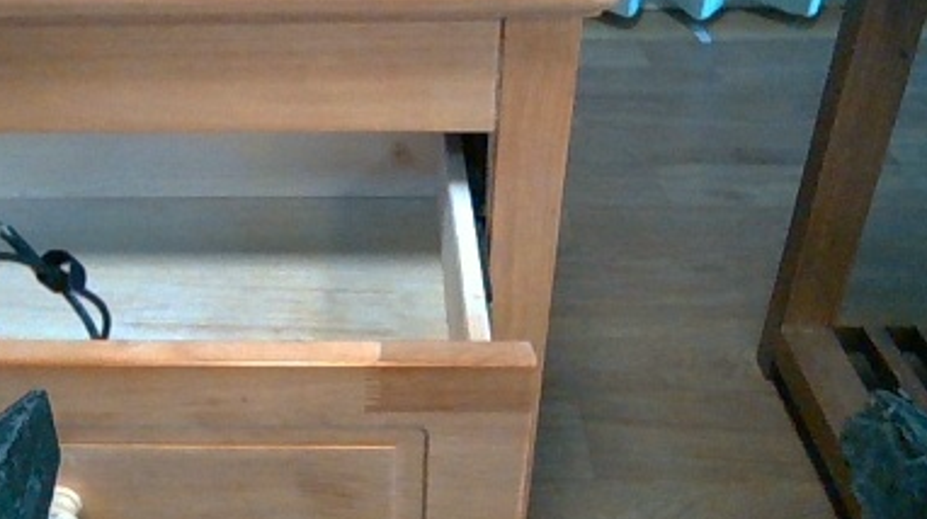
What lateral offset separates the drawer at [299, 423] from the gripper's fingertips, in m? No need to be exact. Probably 0.03 m left.
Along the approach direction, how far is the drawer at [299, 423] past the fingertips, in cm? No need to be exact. About 19 cm along the axis.
